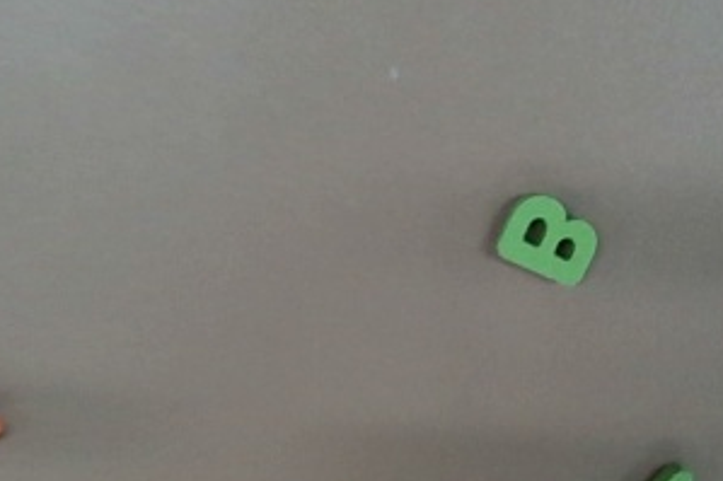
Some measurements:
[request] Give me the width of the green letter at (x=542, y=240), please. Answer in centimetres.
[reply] 3.3 cm.
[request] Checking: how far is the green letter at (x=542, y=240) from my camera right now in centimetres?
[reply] 31.9 cm.
